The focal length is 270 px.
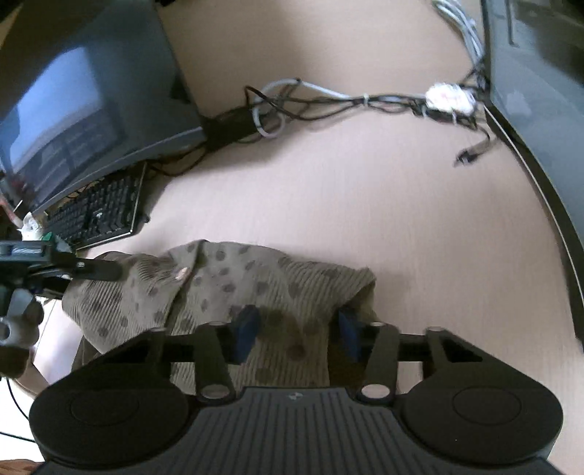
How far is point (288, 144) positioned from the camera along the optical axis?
408 millimetres

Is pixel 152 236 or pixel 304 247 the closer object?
pixel 304 247

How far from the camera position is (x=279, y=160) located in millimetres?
387

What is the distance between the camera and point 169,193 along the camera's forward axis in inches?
17.18

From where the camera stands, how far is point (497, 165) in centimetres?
26.0

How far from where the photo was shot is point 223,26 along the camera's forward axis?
0.340 m

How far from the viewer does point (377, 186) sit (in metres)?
0.293

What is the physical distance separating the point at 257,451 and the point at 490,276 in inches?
9.15

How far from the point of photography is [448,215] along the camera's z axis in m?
0.241

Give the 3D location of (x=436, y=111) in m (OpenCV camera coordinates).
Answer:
(0.211, -0.209, 0.329)

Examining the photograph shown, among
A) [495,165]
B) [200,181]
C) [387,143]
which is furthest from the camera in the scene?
[200,181]

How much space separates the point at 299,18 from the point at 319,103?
0.162 metres

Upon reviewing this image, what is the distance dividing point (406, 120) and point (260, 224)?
28.4 centimetres

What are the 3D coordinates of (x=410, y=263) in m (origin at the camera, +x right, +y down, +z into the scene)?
(0.100, 0.012, 0.223)

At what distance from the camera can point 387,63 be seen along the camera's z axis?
13.95 inches

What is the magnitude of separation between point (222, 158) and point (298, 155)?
15.3 centimetres

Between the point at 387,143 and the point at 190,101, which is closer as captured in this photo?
the point at 190,101

